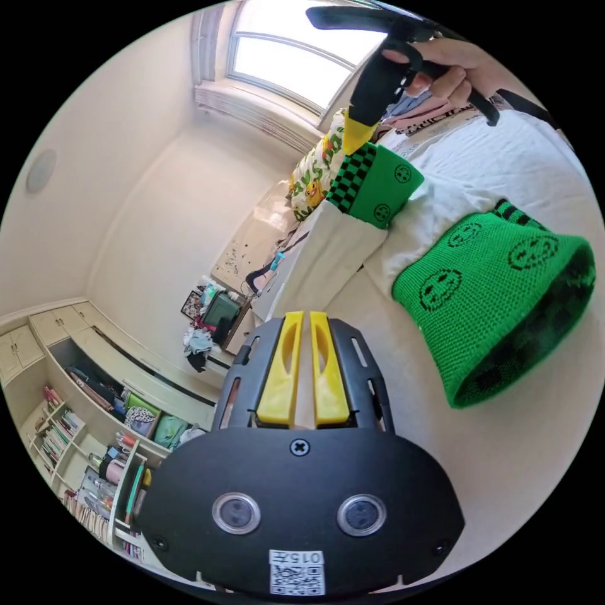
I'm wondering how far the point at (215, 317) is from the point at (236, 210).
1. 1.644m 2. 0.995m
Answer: 1
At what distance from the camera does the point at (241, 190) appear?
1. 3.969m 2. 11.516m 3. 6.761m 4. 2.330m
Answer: 4
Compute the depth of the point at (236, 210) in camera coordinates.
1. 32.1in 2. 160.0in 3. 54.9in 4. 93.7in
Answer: 4
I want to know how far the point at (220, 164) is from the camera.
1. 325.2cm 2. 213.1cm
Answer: 2
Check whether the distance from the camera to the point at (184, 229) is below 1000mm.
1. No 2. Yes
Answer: 1
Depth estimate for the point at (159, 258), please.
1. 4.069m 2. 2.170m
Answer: 2
